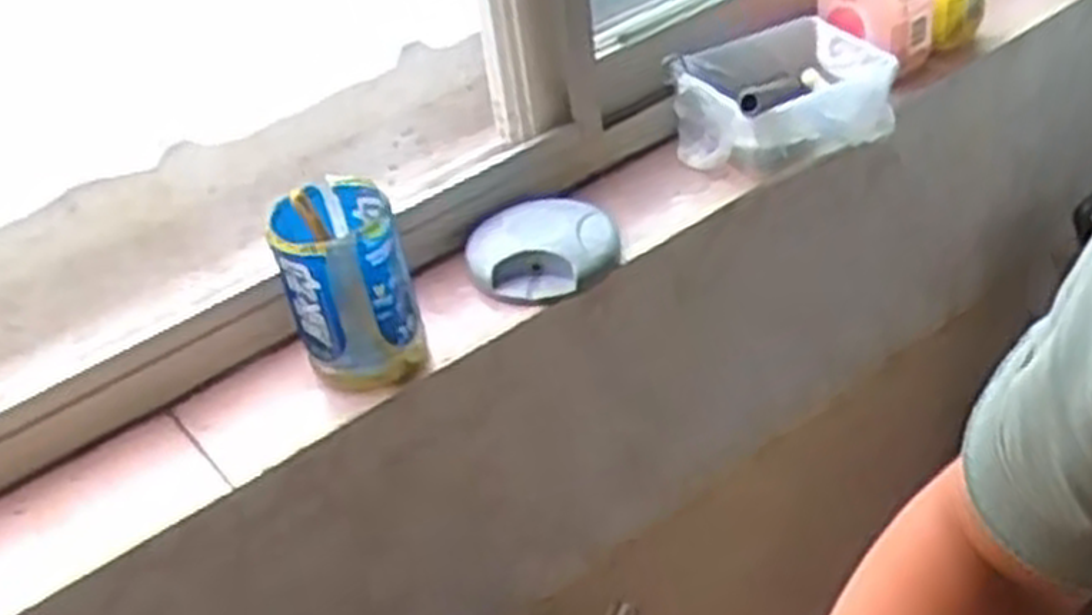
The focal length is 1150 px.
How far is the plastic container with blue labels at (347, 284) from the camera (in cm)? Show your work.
Endpoints: (316, 182), (378, 389)
Actual size: about 15.5 cm
Size in the image = sqrt((378 - 316)^2 + (389 - 182)^2) = 216 px
Depth = focal length * actual size / size in the image = 1150 * 15.5 / 216 = 82.5 cm
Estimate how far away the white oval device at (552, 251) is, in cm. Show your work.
Endpoints: (464, 251), (622, 251)
Actual size: about 12.6 cm
Size in the image = 622 - 464 = 158 px
Depth = focal length * actual size / size in the image = 1150 * 12.6 / 158 = 91.7 cm
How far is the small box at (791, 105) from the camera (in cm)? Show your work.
Endpoints: (678, 132), (897, 61)
Actual size: about 20.4 cm
Size in the image = sqrt((897 - 678)^2 + (132 - 61)^2) = 230 px
Depth = focal length * actual size / size in the image = 1150 * 20.4 / 230 = 102.0 cm
